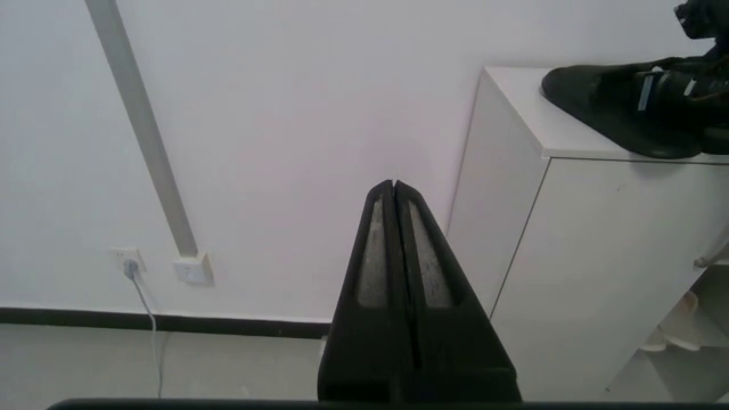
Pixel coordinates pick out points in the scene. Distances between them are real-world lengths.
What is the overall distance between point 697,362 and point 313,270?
88.0 cm

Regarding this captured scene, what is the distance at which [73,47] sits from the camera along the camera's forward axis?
641 millimetres

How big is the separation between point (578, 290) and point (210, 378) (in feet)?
3.08

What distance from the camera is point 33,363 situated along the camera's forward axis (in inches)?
40.21

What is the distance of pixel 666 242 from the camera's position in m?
0.48

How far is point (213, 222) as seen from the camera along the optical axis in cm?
86.3

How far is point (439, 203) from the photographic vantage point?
81.3 cm

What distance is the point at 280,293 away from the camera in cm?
100.4

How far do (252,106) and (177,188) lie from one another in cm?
26.9

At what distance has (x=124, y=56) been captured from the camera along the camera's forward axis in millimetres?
644

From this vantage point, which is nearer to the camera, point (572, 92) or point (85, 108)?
point (572, 92)

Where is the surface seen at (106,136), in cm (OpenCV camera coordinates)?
(-50.7, -14.8, 73.9)

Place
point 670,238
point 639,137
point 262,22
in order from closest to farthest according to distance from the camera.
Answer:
point 639,137, point 670,238, point 262,22

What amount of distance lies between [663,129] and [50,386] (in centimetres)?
141.8

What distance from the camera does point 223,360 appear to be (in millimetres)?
1048

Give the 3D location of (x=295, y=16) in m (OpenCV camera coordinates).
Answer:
(-0.107, -0.322, 0.614)

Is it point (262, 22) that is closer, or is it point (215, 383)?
point (262, 22)

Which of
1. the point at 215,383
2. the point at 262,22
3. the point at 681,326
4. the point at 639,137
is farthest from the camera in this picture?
the point at 215,383

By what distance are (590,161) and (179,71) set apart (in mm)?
666

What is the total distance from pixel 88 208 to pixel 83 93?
0.29 metres

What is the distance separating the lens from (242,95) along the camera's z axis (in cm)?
69.0

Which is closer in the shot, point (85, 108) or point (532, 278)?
point (532, 278)

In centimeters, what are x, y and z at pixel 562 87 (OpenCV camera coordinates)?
(26.9, -16.3, 48.6)
